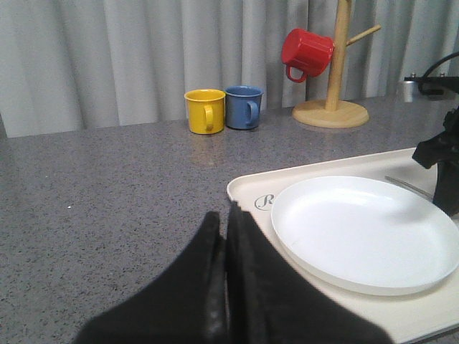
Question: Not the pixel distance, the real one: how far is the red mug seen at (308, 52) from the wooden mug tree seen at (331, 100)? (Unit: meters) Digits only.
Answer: 0.132

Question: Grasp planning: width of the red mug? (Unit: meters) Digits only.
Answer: 0.090

